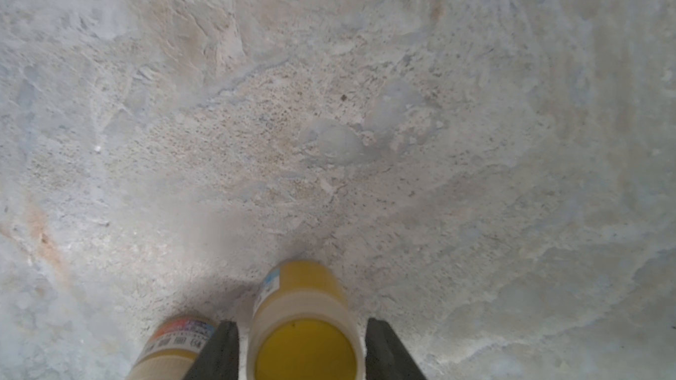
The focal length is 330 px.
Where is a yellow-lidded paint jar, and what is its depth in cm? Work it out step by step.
Position in the image: (311, 320)
Edges: (248, 342), (360, 342)
Apparent size = 360 - 248 = 112 px
True size ≈ 3.1 cm
Depth = focal length × true size / apparent size = 330 × 3.1 / 112 = 9.1 cm
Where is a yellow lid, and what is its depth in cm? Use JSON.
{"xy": [304, 372], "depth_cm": 9.1}
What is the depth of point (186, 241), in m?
0.122
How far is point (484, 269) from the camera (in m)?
0.129
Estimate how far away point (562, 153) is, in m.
0.126
